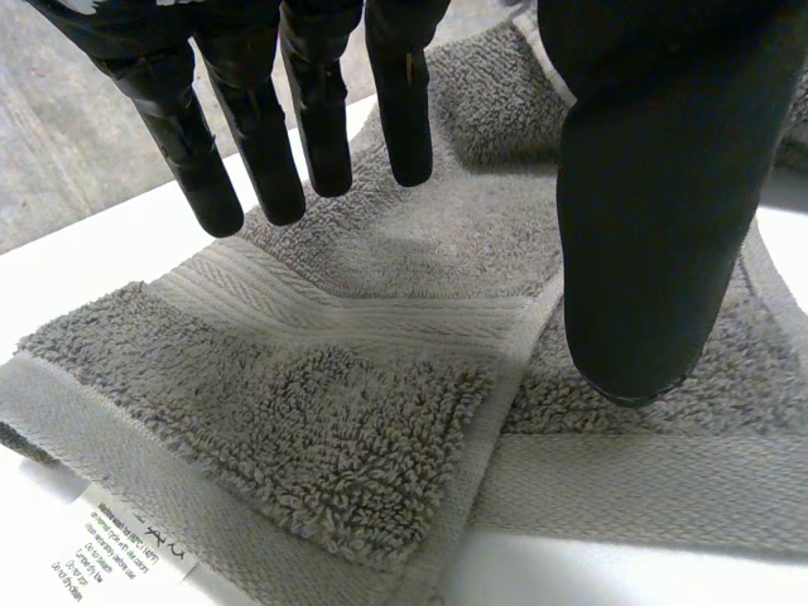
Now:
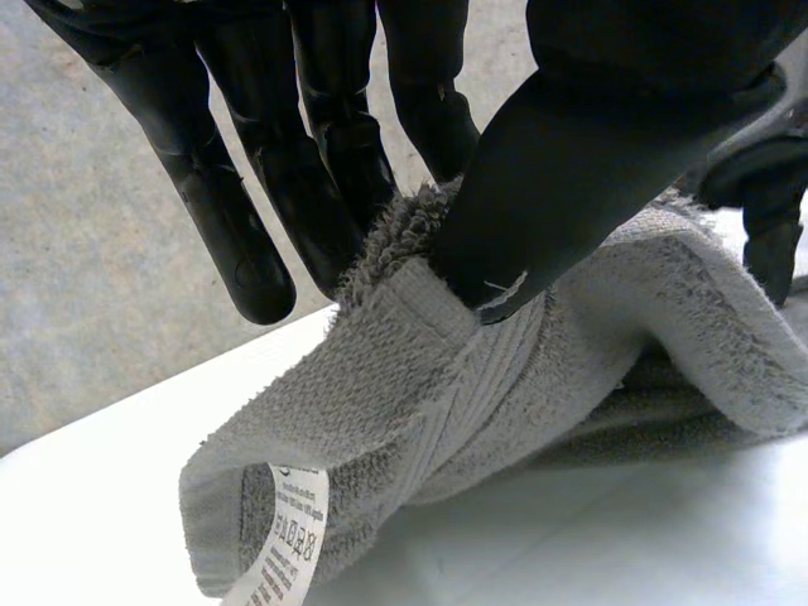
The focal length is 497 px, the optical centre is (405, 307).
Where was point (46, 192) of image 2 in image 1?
out of view
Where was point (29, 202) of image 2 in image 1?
out of view
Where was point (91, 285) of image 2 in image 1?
out of view
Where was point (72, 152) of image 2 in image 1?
out of view
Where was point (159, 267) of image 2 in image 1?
out of view
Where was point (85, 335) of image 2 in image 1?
out of view
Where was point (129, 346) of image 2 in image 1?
out of view
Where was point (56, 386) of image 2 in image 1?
out of view
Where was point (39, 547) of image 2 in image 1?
out of view
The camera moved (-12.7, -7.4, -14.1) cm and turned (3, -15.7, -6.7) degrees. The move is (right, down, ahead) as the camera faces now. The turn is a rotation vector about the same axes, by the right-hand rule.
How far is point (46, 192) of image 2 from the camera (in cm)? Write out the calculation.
Match in image 1: out of view, so can't triangulate
Depth ≈ 59.5 cm
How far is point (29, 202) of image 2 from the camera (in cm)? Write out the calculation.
Match in image 1: out of view, so can't triangulate
Depth ≈ 59.0 cm
